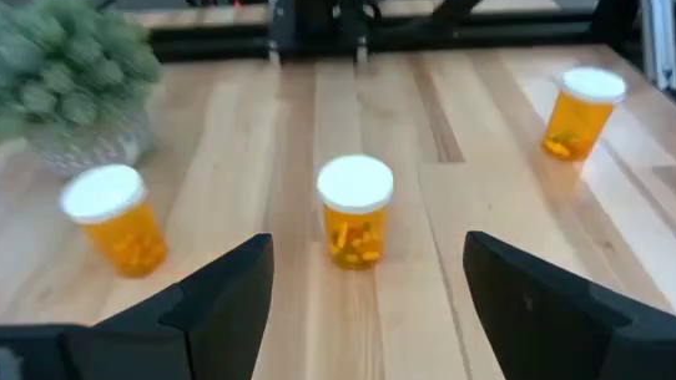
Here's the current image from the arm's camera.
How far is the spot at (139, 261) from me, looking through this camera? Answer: 0.269 meters.
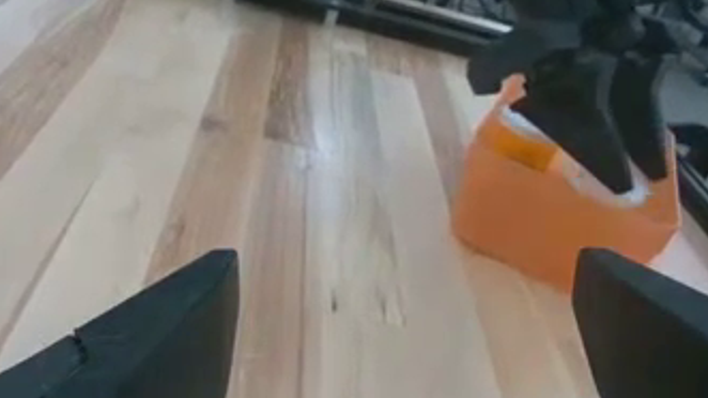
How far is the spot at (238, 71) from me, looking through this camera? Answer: 0.561 meters.
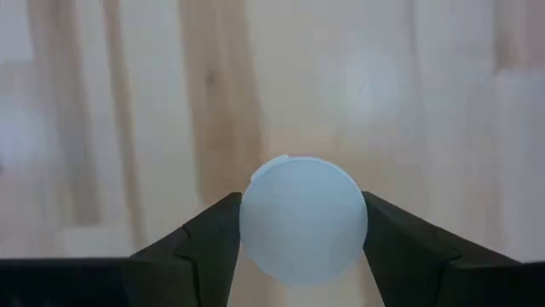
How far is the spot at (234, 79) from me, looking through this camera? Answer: 0.160 meters.
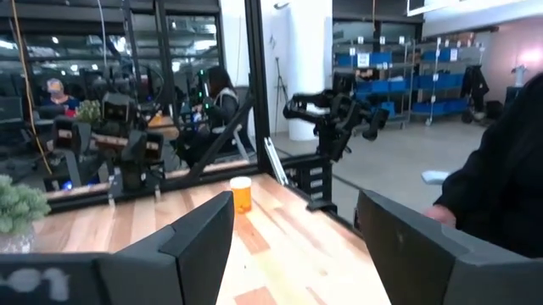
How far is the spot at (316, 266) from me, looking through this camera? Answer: 0.409 meters.
